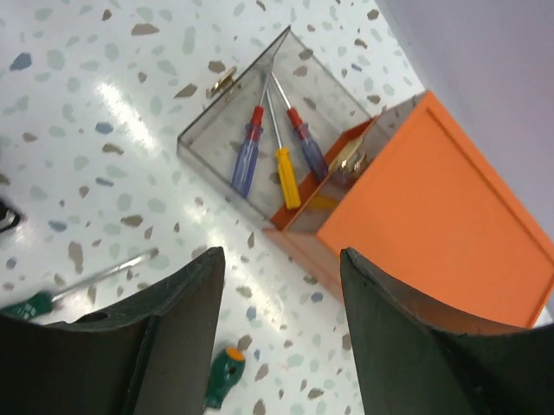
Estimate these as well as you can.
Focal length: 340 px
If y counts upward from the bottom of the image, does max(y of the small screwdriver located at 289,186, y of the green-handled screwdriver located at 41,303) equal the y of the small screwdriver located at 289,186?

Yes

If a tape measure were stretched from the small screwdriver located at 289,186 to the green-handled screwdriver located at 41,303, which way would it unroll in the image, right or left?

Left

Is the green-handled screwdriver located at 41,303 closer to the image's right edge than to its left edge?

No

